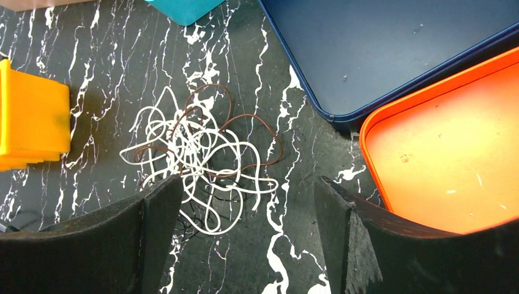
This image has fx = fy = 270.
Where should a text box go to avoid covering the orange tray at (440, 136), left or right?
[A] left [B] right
[A]
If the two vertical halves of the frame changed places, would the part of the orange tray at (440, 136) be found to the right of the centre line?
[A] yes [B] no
[B]
